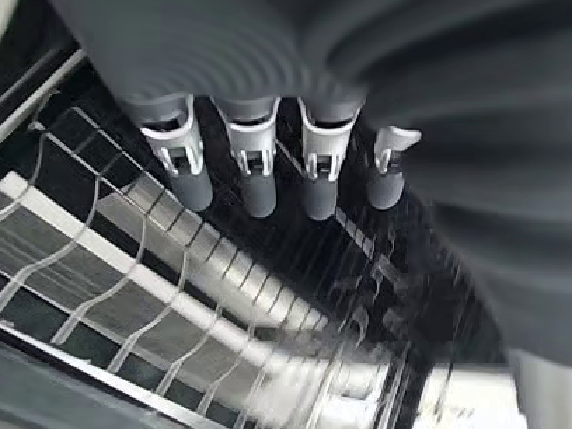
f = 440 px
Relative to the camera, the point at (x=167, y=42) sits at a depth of 0.084 metres.
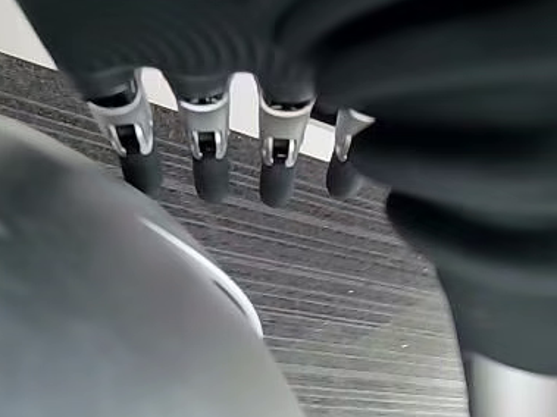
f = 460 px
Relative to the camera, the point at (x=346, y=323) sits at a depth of 0.716 metres.
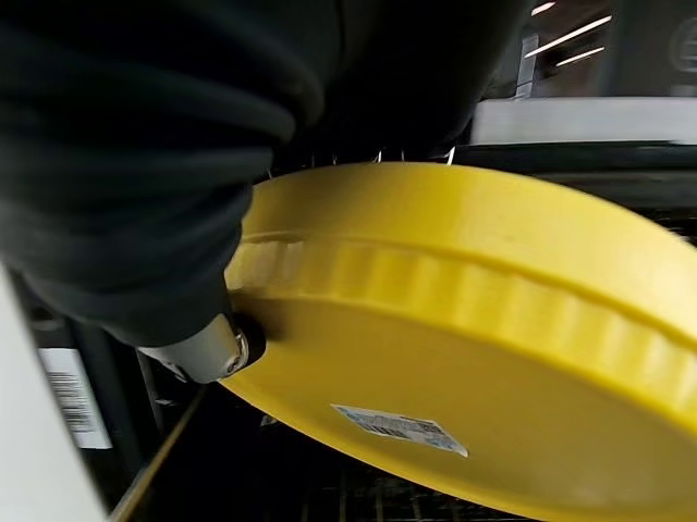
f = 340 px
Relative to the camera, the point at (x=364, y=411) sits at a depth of 0.152 metres.
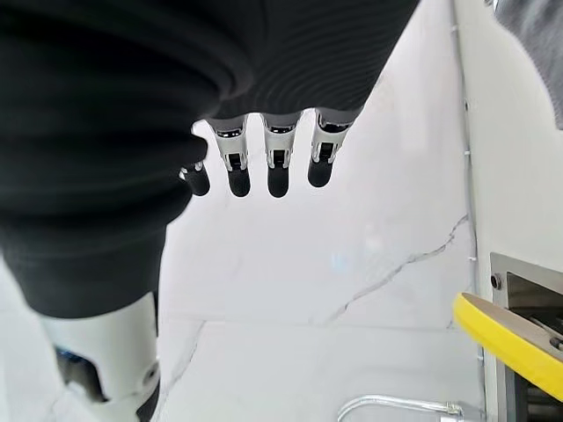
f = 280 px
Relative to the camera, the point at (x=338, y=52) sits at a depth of 0.078 metres.
